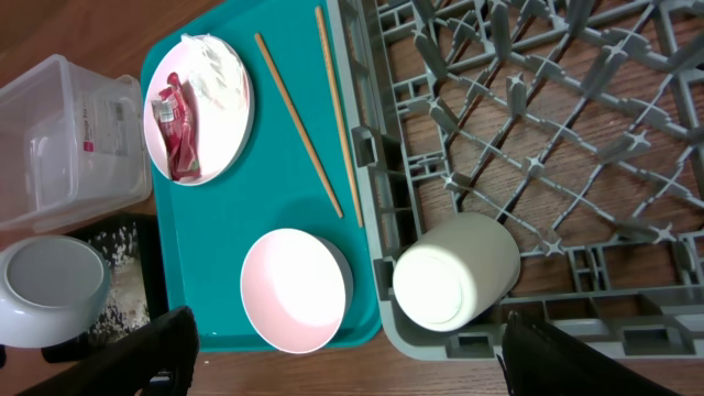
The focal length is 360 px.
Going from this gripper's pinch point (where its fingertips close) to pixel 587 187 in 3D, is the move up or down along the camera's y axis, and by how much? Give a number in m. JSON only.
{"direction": "up", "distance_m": 0.042}

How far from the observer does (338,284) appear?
0.363 metres

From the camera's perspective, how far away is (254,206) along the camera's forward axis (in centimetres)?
42.3

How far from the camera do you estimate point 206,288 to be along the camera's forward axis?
456 millimetres

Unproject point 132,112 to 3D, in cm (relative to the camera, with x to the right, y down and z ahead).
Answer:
(-30.5, -11.8, 49.9)

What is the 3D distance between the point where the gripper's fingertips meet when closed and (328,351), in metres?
0.316

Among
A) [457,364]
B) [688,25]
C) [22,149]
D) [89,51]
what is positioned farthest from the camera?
[22,149]

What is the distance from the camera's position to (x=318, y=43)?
0.388m

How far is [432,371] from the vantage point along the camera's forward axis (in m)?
0.332

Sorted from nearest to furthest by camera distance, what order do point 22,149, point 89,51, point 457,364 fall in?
point 457,364 → point 89,51 → point 22,149

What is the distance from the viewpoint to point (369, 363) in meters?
0.361

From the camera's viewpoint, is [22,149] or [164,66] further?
[22,149]

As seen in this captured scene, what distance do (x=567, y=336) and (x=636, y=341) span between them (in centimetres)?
17.6

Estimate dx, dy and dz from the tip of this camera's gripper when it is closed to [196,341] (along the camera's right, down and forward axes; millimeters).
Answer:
(-41, 5, 2)

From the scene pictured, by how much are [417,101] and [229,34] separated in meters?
0.275

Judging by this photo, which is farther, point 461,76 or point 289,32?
point 289,32

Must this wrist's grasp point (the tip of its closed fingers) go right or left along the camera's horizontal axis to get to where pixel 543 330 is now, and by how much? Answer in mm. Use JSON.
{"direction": "right", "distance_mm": 43}

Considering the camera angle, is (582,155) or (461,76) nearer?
(582,155)

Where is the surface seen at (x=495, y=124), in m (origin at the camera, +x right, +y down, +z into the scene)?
(0.127, -0.062, 0.309)

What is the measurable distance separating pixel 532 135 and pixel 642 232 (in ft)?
0.359

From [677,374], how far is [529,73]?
0.248 m

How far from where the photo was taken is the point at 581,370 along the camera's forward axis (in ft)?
0.210

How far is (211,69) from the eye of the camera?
431mm

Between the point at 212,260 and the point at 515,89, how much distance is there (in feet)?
1.272

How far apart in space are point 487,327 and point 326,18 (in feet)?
1.095

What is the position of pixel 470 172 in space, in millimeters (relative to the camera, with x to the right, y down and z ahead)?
(108, -22, 317)

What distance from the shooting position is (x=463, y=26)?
29.6cm
